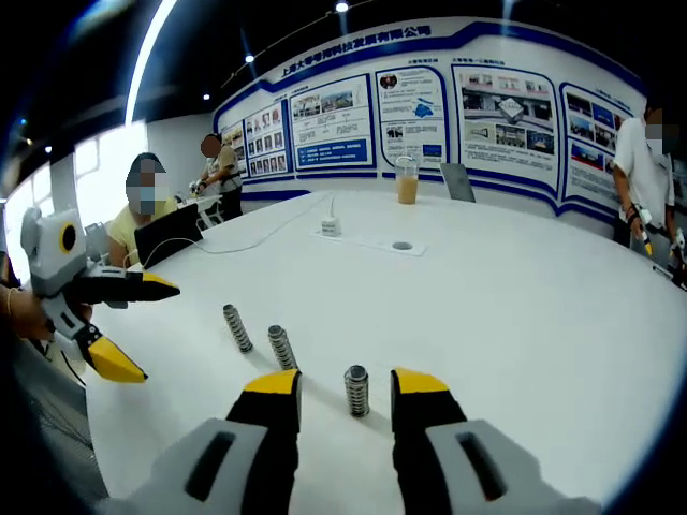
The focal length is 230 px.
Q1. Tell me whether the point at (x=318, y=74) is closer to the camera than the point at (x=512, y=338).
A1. No

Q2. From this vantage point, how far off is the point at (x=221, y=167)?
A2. Roughly 191.3 centimeters

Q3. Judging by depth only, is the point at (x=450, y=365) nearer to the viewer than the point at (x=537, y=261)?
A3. Yes

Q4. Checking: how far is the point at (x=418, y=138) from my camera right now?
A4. Roughly 179.1 centimeters

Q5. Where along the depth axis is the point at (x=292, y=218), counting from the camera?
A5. Roughly 70.1 centimeters

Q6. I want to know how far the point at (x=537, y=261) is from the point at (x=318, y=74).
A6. Roughly 284.7 centimeters

